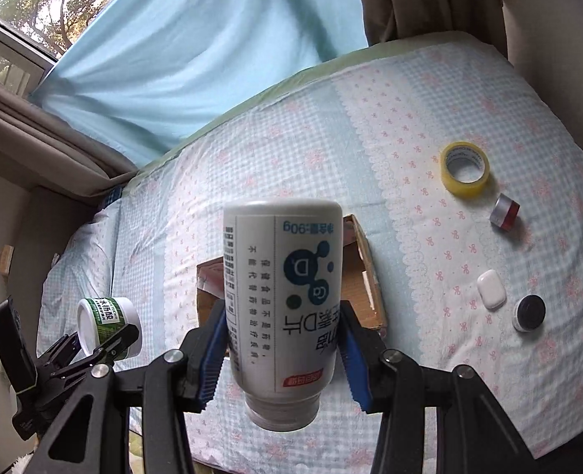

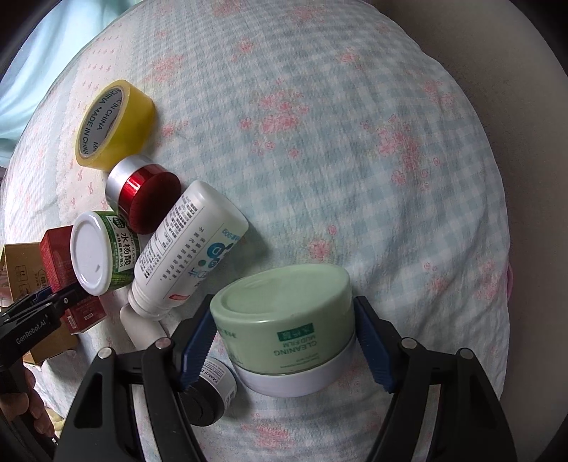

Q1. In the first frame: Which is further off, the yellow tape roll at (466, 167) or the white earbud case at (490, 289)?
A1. the yellow tape roll

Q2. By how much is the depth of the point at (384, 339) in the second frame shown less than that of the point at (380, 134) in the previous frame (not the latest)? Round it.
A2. 41 centimeters

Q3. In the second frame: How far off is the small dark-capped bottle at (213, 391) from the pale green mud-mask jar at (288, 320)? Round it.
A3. 11 centimeters

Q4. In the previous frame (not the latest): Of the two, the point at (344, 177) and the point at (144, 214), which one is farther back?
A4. the point at (144, 214)

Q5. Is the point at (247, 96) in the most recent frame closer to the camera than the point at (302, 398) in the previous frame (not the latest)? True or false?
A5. false

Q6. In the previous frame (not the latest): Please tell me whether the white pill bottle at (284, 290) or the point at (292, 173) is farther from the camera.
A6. the point at (292, 173)

